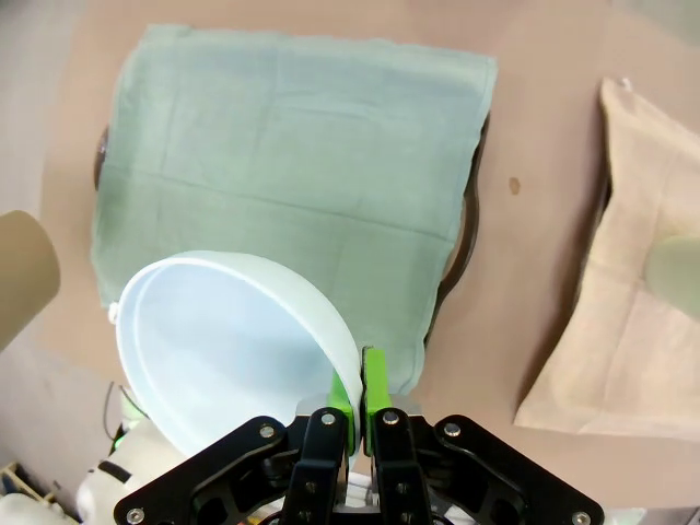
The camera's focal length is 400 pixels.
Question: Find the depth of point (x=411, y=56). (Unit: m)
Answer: It's roughly 0.341 m from the lens.

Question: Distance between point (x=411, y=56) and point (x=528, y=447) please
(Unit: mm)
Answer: Just about 440 mm.

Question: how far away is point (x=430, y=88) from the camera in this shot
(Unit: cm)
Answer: Roughly 33.7 cm from the viewpoint.

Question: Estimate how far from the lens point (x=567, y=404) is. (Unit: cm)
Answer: 35.8 cm or so.

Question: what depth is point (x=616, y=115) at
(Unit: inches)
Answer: It's roughly 12.1 in from the lens.

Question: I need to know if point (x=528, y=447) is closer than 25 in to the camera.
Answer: Yep

